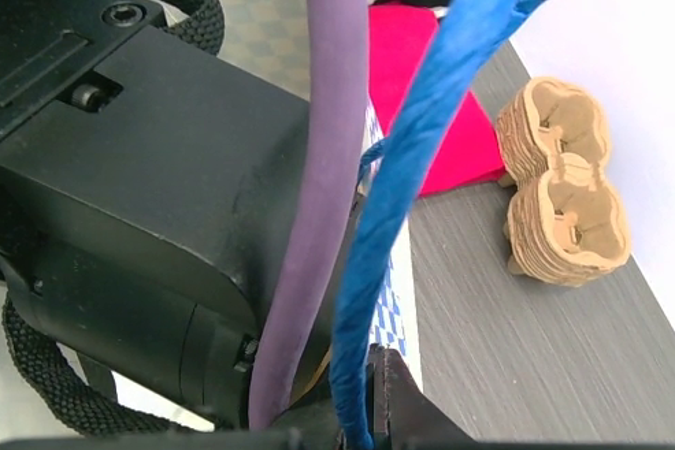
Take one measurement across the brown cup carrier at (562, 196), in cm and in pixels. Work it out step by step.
Physical size ≈ 21.9 cm
Edge pixels: (549, 78), (573, 285)
Size in the image = √((573 − 549)² + (285 − 78)²) = 208 px
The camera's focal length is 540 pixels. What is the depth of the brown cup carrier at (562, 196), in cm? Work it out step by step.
Distance = focal length × physical size ÷ size in the image = 540 × 21.9 ÷ 208 = 56.9 cm
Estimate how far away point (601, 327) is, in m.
0.619
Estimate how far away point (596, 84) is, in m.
0.639
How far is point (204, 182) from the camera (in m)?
0.083
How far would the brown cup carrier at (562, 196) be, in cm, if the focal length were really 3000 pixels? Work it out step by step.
Distance = focal length × physical size ÷ size in the image = 3000 × 21.9 ÷ 208 = 315.9 cm
